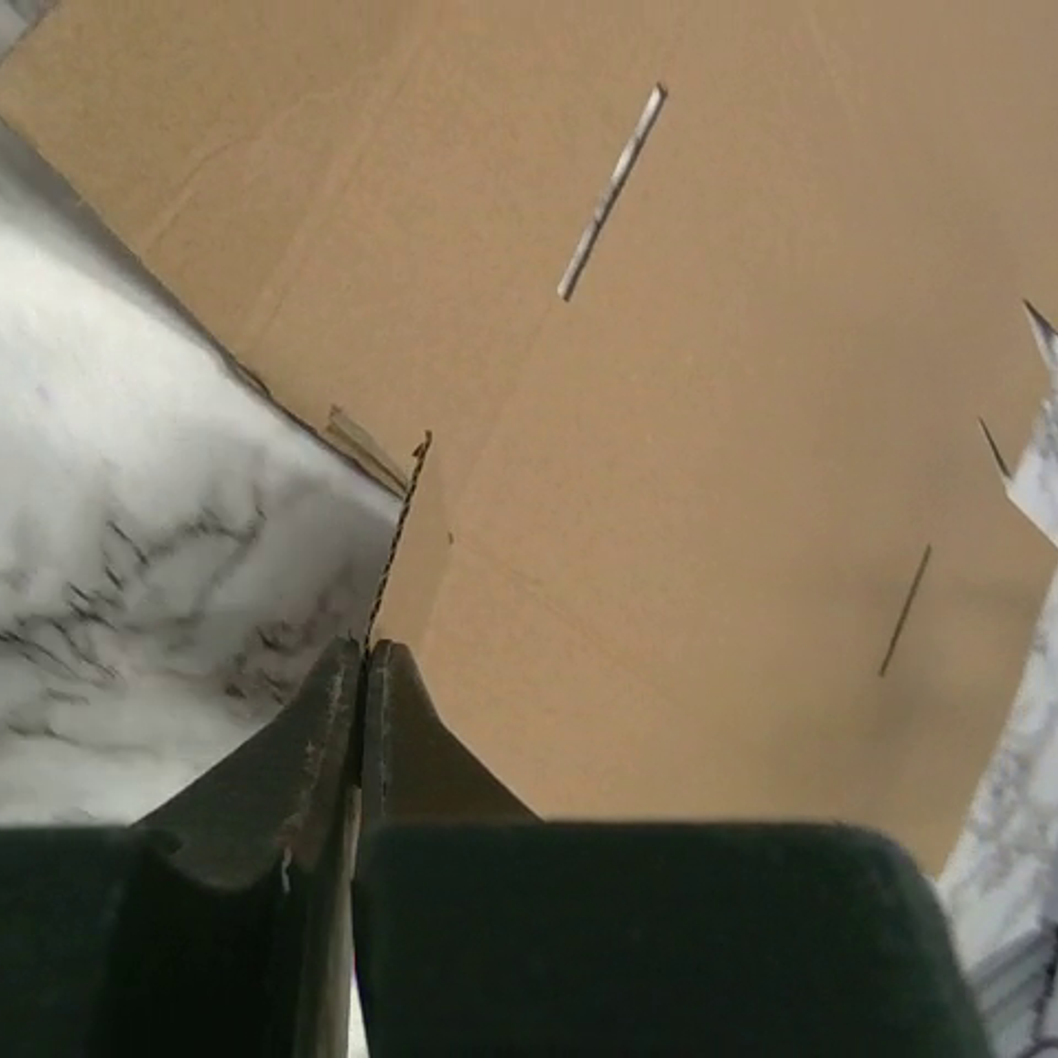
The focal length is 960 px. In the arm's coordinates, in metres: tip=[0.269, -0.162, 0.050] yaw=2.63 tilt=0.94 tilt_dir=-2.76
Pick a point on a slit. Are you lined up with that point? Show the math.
Slit: pixel (655, 100)
Going straight down, the gripper lands at: (240, 611)
Offset right in the image ≈ 0.116 m
Offset up in the image ≈ 0.106 m
Image right, in the arm's axes = (cos(yaw), sin(yaw)) = (cos(2.63), sin(2.63)) = (-0.872, 0.490)
Image up, in the arm's axes = (-sin(yaw), cos(yaw)) = (-0.490, -0.872)
Move = offset right × image right + offset up × image up = 0.116 × (-0.872, 0.490) + 0.106 × (-0.490, -0.872) = (-0.153, -0.036) m
Target = tip + move = (0.269, -0.162) + (-0.153, -0.036) = (0.116, -0.198) m
Length of the move = √((-0.153)² + (-0.036)²) = 0.157 m
Lined up (within 0.02 m)? 0.157 ≥ 0.02, so no
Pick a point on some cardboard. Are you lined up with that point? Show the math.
Cardboard: pixel (713, 424)
Going straight down, the gripper lands at: (240, 611)
Offset right in the image ≈ 0.151 m
Offset up in the image ≈ 0.027 m
Image right, in the arm's axes = (cos(yaw), sin(yaw)) = (cos(2.63), sin(2.63)) = (-0.872, 0.490)
Image up, in the arm's axes = (-sin(yaw), cos(yaw)) = (-0.490, -0.872)
Move = offset right × image right + offset up × image up = 0.151 × (-0.872, 0.490) + 0.027 × (-0.490, -0.872) = (-0.145, 0.050) m
Target = tip + move = (0.269, -0.162) + (-0.145, 0.050) = (0.124, -0.112) m
Length of the move = √((-0.145)² + 0.050²) = 0.153 m
Lined up (within 0.02 m)? 0.153 ≥ 0.02, so no
